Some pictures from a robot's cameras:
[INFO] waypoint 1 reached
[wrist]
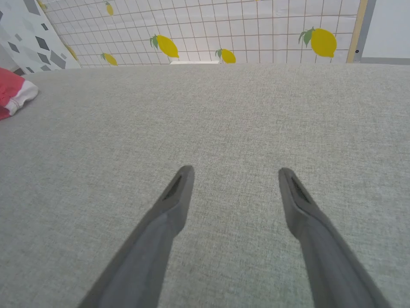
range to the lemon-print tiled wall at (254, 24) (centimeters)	67
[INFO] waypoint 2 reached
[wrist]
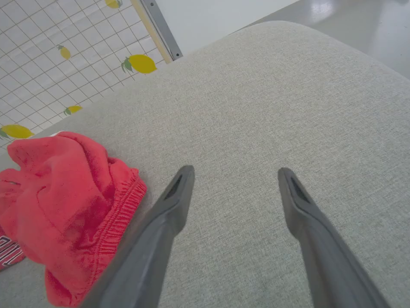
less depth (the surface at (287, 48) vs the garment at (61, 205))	garment at (61, 205)
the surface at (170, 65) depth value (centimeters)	41
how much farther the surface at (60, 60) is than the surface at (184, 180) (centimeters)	68
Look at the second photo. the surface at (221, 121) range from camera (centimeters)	25
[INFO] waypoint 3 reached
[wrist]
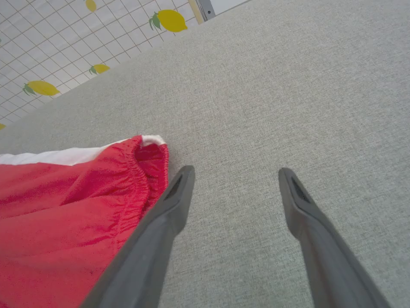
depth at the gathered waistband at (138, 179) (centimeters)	19
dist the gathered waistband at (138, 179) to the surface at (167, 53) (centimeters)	22
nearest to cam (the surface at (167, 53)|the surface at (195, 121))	surface at (195, 121)
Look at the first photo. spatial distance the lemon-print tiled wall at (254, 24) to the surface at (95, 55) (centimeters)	77
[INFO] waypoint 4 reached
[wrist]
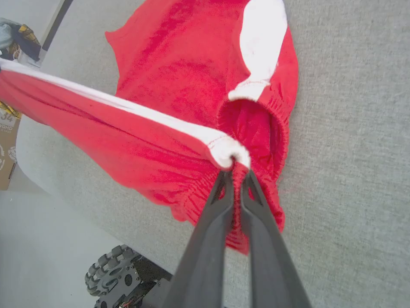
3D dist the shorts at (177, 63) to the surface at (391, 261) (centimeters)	23
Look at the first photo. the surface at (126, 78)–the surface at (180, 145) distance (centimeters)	20
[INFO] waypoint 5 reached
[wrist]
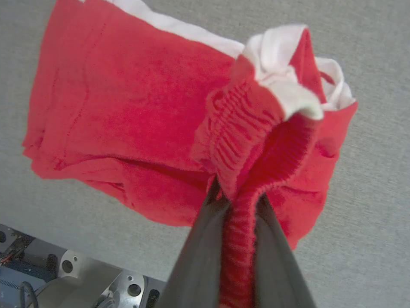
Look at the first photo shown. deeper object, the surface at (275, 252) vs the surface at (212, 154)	surface at (212, 154)
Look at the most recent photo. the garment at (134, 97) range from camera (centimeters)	15
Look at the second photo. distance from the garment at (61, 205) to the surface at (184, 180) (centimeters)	14
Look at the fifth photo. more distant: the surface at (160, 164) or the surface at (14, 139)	surface at (14, 139)
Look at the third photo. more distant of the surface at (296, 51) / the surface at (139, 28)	surface at (139, 28)
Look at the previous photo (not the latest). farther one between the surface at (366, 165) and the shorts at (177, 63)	shorts at (177, 63)
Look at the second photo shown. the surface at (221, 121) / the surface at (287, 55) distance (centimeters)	15
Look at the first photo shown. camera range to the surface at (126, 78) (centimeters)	33
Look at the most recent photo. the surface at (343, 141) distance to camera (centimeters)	14
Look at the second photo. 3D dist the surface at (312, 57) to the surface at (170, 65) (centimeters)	25
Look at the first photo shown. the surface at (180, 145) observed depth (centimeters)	19
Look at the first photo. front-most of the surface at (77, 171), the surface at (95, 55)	surface at (77, 171)
